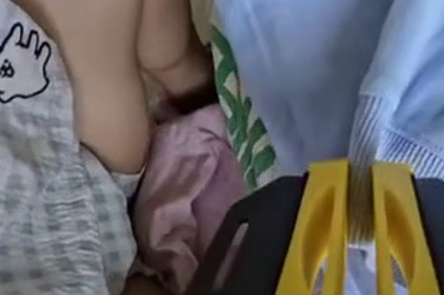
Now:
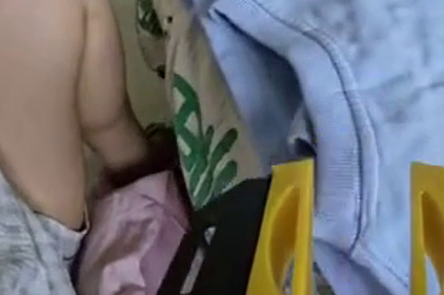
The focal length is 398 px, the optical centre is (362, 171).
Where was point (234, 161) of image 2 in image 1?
[271, 147]
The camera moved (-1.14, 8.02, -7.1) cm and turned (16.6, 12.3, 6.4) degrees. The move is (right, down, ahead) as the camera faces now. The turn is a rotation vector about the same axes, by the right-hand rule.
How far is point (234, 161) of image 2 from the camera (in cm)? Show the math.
Match in image 1: (271, 147)
Lens distortion: small
With the camera's turn undone = (271, 147) rotated by (-16.6, -12.3, -6.4) degrees = (175, 284)
Disparity in y = 284 − 161 = 123 px
Pixels from centre = 284 − 171 = 113 px
Depth = (focal length × move down − pixels from centre × move ahead) ÷ disparity = (398 × 8.02 − 113 × (-7.1)) ÷ 123 = (3191.96 − (-802.3)) ÷ 123 = 3994.26 ÷ 123 = 32.5 cm
